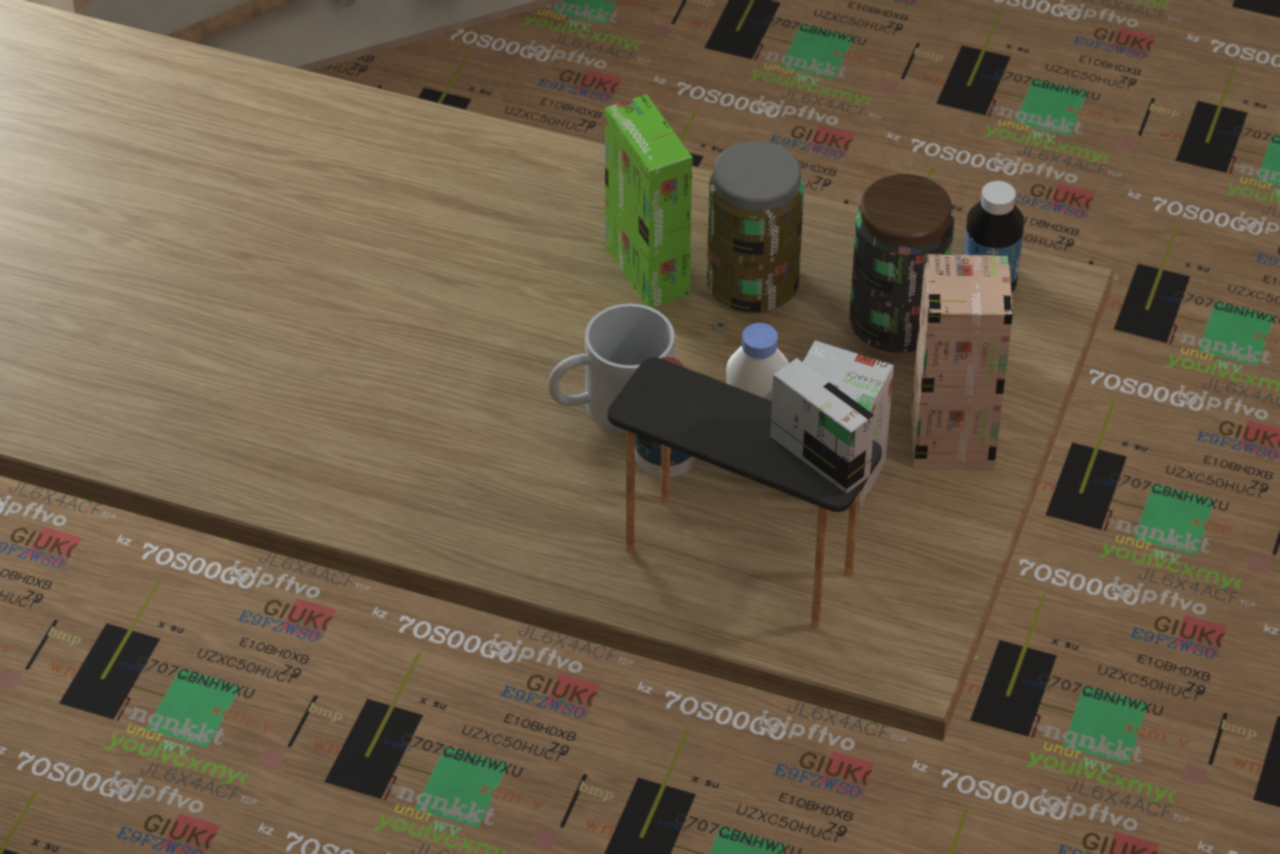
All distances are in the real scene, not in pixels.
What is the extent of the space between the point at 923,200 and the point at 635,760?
969 millimetres

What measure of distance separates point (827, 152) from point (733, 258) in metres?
1.361

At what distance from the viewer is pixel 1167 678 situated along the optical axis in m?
3.871

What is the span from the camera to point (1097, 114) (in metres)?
4.497

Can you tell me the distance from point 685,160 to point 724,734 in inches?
37.81

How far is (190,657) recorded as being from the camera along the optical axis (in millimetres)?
3885

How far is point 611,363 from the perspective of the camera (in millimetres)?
2998

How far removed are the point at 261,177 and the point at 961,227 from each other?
131.9 centimetres

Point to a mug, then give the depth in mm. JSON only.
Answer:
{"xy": [614, 357], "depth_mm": 3090}

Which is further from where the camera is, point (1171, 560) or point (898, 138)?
point (898, 138)

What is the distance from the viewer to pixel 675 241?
10.219 feet

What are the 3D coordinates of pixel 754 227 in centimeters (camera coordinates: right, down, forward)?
(10.1, -17.7, 307.3)

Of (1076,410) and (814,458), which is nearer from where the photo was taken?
(814,458)

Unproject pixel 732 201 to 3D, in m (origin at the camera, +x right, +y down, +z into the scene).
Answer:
(0.082, -0.199, 3.064)

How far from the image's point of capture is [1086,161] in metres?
4.437

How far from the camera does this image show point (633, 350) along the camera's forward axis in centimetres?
308.7

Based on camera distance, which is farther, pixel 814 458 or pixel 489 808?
pixel 489 808

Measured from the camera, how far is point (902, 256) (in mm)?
3029
